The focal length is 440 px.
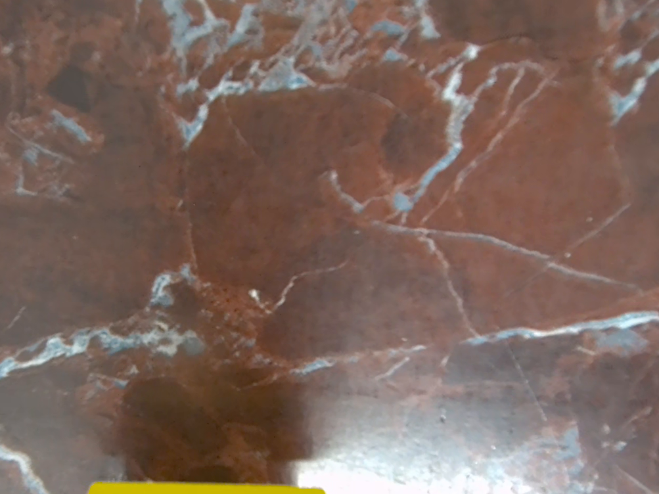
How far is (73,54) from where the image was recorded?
3.38 inches

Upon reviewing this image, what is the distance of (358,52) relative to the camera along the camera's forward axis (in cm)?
10.0

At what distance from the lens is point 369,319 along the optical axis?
108 millimetres

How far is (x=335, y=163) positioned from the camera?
0.334ft

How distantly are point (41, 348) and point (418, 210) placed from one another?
92 mm

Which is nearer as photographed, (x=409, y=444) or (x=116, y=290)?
(x=116, y=290)

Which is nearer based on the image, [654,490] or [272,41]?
[272,41]

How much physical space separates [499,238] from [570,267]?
1.8cm

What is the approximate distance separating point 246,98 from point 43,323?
0.221 feet

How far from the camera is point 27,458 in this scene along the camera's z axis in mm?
94

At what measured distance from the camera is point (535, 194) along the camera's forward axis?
11.3 centimetres

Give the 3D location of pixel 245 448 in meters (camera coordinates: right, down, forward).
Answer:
(-0.021, 0.047, 0.106)

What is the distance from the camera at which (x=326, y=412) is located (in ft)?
0.358

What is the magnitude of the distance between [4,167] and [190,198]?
0.139ft

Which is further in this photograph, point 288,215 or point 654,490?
point 654,490

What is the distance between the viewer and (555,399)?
12.1 centimetres

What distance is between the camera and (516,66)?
0.108 m

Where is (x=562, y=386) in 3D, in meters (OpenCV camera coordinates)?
(0.052, 0.032, 0.121)

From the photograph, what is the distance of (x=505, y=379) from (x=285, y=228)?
6.2cm

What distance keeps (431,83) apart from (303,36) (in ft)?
0.093

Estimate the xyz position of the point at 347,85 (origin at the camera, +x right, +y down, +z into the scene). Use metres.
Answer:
(0.002, -0.031, 0.100)
